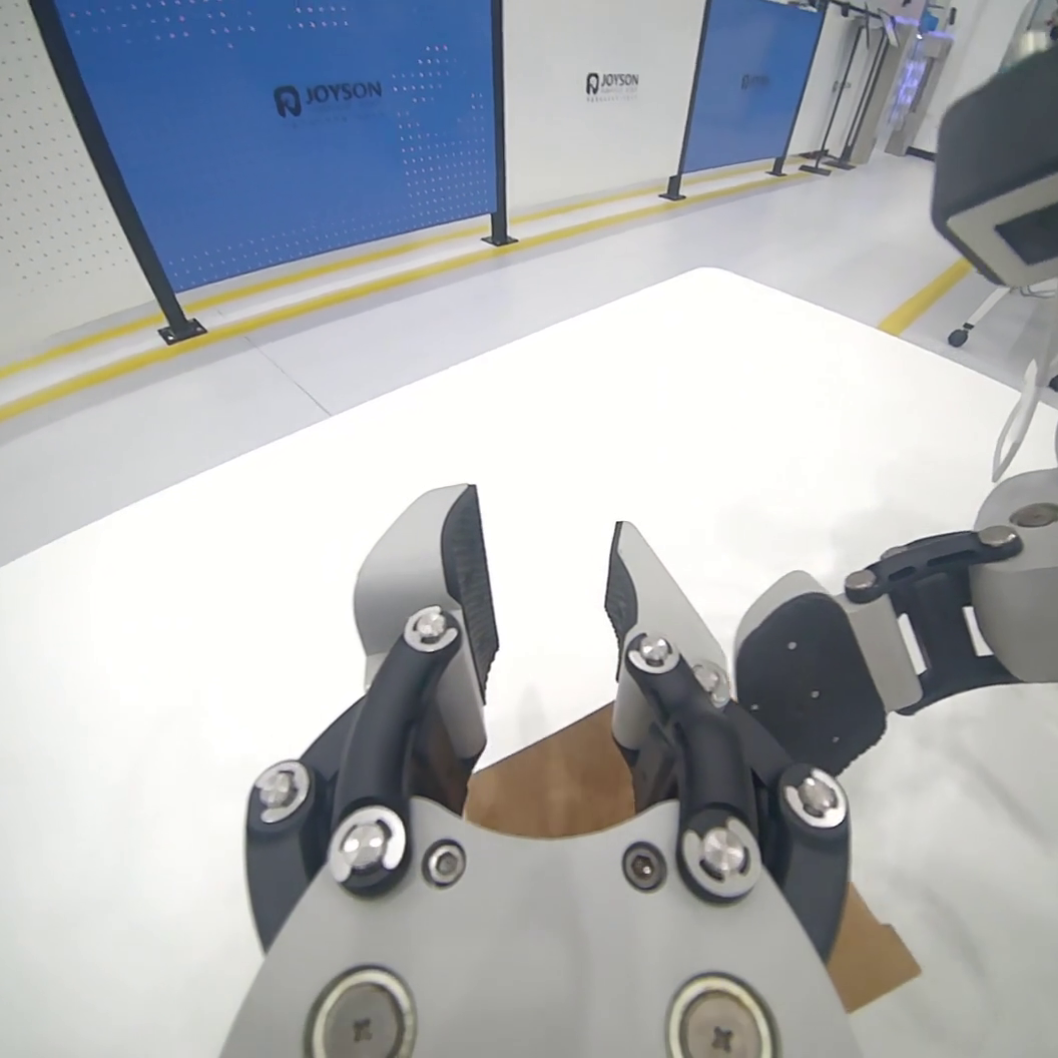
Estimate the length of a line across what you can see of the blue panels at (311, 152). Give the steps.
Physical span: about 148.8 cm
Edge pixels: (93, 160), (495, 146)
Span in pixels = sqrt((495 - 93)^2 + (160 - 146)^2) = 402 px
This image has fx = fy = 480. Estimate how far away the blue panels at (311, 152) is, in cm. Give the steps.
Distance from the camera = focal length * physical span / span in pixels = 480 * 148.8 / 402 = 177.7 cm
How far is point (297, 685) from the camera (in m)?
0.241
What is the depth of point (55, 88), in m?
1.127
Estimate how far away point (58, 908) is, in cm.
17.2
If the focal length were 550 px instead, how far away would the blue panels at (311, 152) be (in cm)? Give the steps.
Distance from the camera = focal length * physical span / span in pixels = 550 * 148.8 / 402 = 203.6 cm
